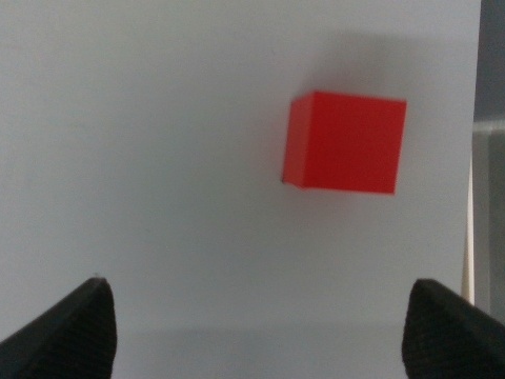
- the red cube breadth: 2.6 inches
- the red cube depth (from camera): 9.5 inches
